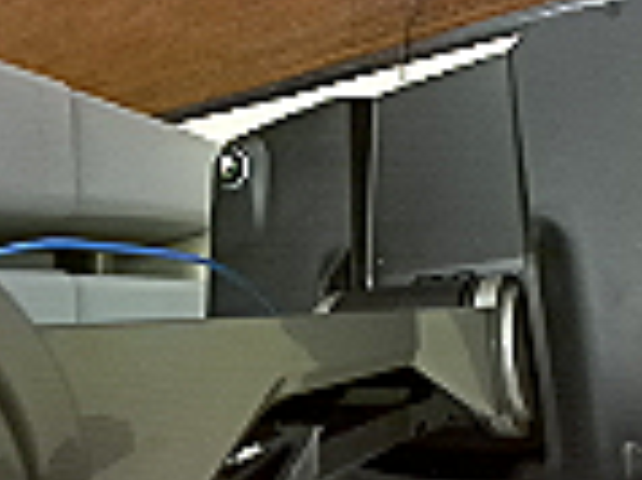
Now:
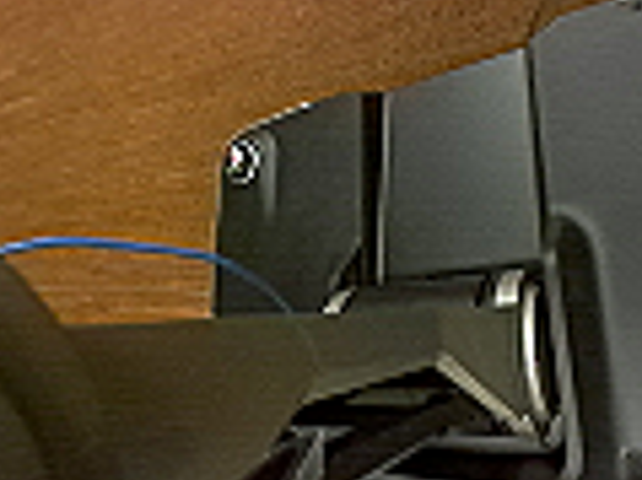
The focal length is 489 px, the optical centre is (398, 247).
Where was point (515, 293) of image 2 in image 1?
[493, 295]
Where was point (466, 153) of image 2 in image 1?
[451, 157]
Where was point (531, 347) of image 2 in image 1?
[509, 346]
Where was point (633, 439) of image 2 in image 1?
[613, 433]
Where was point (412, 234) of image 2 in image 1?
[400, 237]
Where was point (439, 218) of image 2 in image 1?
[426, 221]
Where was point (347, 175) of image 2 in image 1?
[335, 179]
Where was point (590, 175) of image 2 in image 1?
[569, 178]
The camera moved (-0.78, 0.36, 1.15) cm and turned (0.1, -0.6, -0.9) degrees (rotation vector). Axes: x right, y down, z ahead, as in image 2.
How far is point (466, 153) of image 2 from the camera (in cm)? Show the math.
Match in image 1: (451, 157)
Lens distortion: small
Corrected for the turn = (451, 157) rotated by (-0.1, 0.6, 0.9) degrees = (458, 159)
Disparity in x = 458 − 466 = -8 px, too small to triangulate
Depth ≈ 54.2 cm
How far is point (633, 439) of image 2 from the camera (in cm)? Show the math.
Match in image 1: (613, 433)
Lens distortion: small
Corrected for the turn = (613, 433) rotated by (-0.1, 0.6, 0.9) degrees = (616, 438)
Disparity in x = 616 − 633 = -17 px
Pixels from centre = 616 − 398 = 218 px
Depth = (focal length × move right − pixels from centre × move ahead) ÷ disparity = (489 × (-0.78) − 218 × 1.15) ÷ (-17) = (-381.42 − 250.7) ÷ (-17) = -632.12 ÷ (-17) = 37.2 cm
